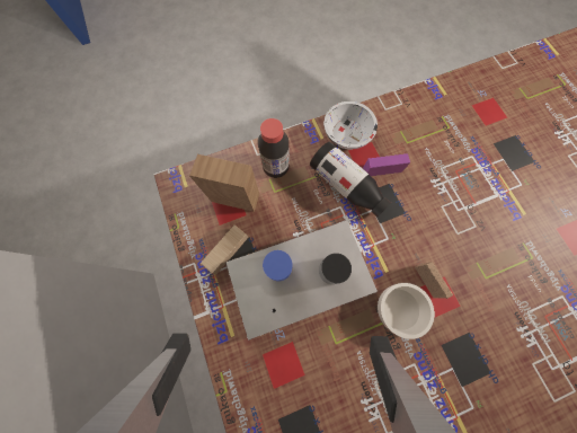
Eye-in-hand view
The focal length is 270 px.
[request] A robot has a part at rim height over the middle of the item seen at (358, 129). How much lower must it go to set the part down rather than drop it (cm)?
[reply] ~2.5cm
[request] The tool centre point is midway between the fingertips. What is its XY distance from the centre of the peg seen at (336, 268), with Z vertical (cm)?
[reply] ~8.4cm
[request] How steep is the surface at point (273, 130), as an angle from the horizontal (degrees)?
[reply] ~1 deg
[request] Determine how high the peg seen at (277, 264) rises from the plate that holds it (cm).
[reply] ~3.7cm
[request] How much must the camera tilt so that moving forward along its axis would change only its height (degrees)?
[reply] ~16 deg
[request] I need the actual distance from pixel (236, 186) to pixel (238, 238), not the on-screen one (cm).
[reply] ~9.5cm
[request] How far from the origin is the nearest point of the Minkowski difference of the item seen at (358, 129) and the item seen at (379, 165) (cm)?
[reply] ~2.6cm
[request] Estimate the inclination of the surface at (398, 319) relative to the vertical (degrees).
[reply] ~90 deg
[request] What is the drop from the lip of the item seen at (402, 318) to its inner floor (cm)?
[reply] ~2.7cm
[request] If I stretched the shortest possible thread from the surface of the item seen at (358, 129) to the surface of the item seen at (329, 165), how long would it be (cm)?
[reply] ~0.6cm
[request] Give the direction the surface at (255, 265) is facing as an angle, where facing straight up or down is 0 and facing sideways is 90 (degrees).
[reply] ~0 deg
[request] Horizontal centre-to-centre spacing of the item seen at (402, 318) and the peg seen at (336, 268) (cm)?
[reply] ~11.3cm
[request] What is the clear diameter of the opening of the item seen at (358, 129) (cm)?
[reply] ~7.8cm
